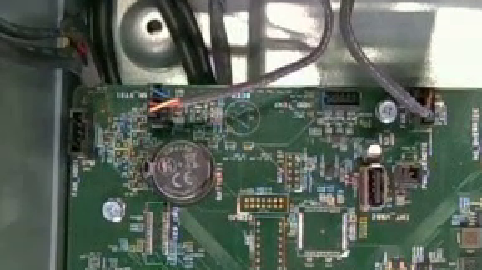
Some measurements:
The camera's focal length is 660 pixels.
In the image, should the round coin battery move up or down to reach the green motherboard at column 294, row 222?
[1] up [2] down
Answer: 2
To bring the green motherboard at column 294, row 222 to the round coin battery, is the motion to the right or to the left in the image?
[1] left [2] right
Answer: 1
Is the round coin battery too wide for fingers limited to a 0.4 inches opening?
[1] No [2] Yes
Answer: 2
